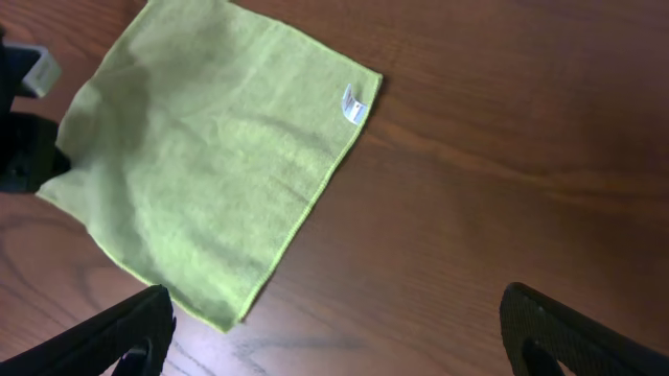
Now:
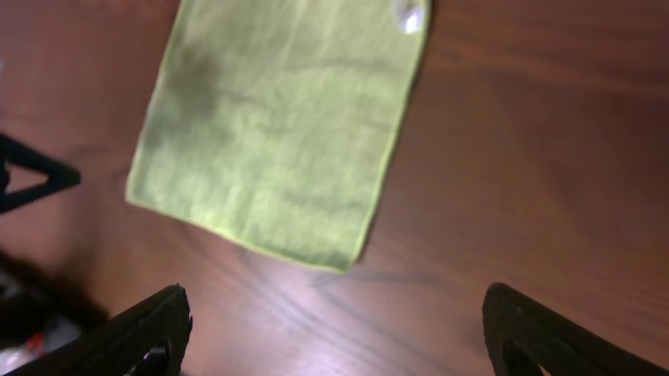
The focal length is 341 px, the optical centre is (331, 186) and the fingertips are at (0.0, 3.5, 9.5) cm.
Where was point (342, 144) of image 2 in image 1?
[259, 202]
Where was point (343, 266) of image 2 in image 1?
[228, 323]
